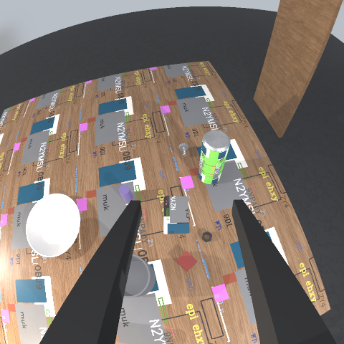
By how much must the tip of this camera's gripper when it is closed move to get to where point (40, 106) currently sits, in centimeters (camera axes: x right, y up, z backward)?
(-51.8, 27.3, -52.1)

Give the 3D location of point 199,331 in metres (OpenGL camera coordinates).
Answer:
(0.047, -0.303, -0.325)

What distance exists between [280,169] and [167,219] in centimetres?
124.2

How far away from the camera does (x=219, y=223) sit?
440mm

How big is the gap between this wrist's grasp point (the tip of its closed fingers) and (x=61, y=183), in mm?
455

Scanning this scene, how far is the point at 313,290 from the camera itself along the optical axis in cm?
34.1

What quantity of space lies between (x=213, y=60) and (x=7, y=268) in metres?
2.50

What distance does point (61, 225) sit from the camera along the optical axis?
1.453 ft

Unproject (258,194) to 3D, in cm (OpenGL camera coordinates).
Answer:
(20.4, -5.3, -47.0)

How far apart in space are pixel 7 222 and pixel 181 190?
0.48m

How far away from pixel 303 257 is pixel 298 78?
1.23 metres

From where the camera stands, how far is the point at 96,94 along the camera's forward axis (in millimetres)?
687

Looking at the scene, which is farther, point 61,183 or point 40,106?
point 40,106

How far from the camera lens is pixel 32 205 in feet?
1.56

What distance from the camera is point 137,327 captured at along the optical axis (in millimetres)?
333

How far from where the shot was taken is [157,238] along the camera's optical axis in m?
0.43

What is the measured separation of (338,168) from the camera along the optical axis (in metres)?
1.39

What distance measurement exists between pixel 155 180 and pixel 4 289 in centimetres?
48.4

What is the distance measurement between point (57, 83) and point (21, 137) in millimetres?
1923

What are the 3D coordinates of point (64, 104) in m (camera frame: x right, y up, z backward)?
(-0.388, 0.240, -0.673)

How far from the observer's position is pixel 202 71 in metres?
0.74
